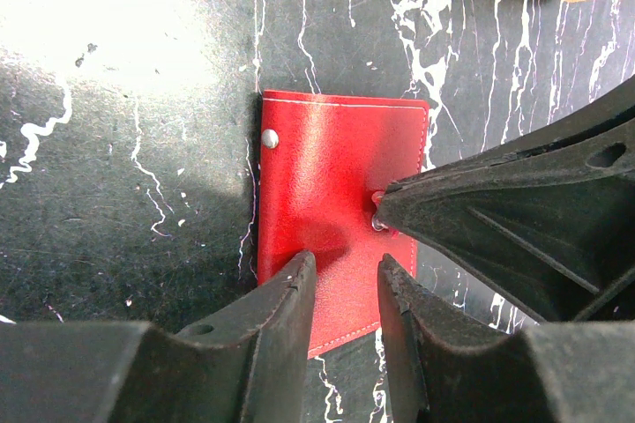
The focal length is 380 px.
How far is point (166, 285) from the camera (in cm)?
12.6
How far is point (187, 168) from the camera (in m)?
0.12
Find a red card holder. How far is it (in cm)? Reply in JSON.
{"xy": [349, 149], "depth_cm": 15.0}
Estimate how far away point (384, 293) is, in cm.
12.1
